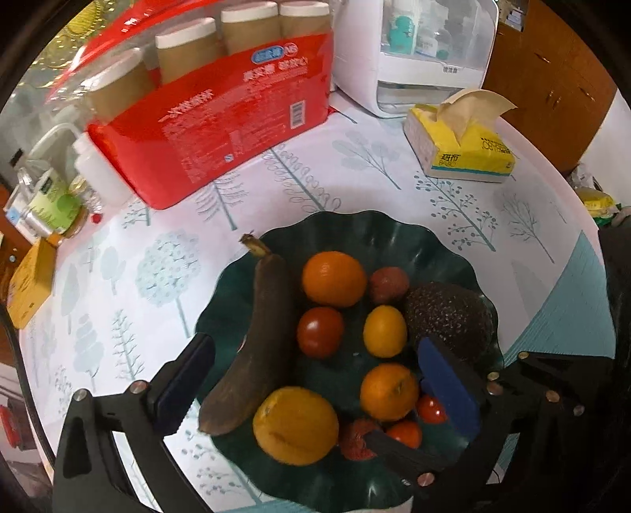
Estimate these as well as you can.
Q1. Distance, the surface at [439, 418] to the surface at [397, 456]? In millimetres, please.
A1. Somewhere around 70 millimetres.

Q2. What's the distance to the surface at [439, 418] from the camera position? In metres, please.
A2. Its depth is about 0.13 metres.

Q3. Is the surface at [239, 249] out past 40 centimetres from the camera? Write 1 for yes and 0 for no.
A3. 0

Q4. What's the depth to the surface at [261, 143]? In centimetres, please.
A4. I'd estimate 26 centimetres.

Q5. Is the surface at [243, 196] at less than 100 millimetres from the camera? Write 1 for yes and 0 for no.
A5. 0

